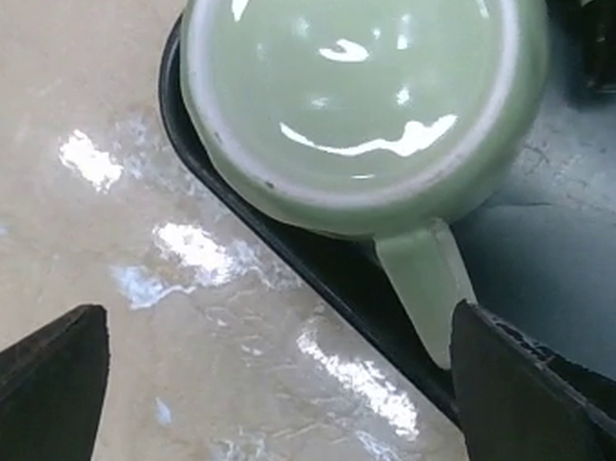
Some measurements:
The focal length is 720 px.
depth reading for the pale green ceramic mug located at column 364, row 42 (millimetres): 150
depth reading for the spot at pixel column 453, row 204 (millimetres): 156
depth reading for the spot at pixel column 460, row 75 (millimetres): 146
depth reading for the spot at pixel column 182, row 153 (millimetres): 229
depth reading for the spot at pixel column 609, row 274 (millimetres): 223
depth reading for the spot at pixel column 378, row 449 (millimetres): 242
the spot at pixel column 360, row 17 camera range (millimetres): 150
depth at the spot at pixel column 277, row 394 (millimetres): 250
